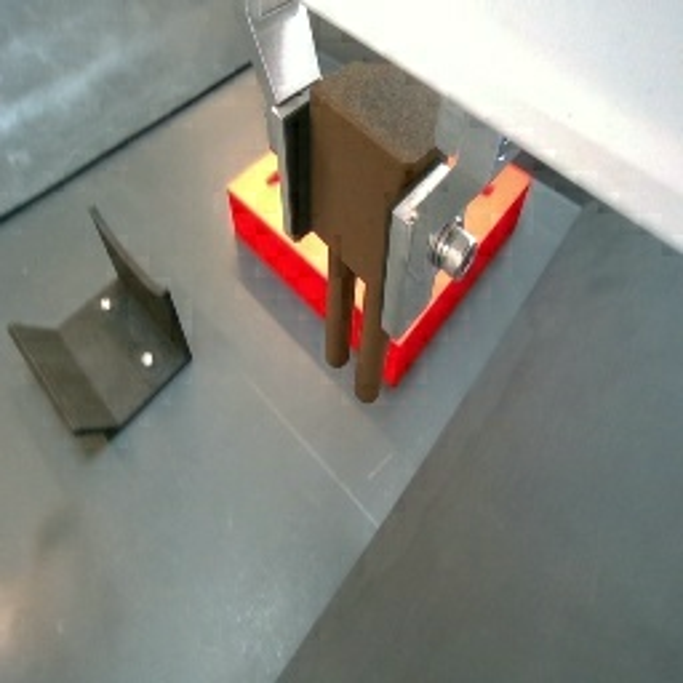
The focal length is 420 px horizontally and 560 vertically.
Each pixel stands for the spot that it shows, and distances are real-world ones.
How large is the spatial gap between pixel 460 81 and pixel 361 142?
46 mm

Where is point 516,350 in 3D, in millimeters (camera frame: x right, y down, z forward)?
(161, 6, 365)

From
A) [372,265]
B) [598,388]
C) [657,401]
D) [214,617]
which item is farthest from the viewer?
[214,617]

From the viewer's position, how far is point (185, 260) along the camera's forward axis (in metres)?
0.453

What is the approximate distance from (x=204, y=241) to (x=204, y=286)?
52 millimetres

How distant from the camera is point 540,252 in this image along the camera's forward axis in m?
0.457

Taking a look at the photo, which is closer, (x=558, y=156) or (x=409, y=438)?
(x=558, y=156)

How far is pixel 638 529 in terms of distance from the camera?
0.192m

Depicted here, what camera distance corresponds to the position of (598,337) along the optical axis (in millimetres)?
305

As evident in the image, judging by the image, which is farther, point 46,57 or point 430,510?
point 46,57

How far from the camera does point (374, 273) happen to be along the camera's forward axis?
136mm

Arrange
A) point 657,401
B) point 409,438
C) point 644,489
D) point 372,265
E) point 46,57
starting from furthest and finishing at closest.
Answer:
point 46,57 > point 409,438 > point 657,401 > point 644,489 > point 372,265

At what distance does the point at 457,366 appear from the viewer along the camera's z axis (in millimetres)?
389

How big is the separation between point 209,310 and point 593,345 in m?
0.339

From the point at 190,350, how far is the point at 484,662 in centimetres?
31.0

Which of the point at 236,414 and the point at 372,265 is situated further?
the point at 236,414

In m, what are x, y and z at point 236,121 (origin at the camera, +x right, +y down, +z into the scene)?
(-0.135, -0.229, 0.574)

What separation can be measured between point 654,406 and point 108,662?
36.5 cm

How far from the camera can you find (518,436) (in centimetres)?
28.6

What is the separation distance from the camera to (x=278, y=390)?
1.239 ft

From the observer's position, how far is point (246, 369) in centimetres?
38.9

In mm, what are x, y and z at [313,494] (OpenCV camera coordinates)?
(-16, 92, 334)

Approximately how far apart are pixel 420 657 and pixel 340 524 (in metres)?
0.115
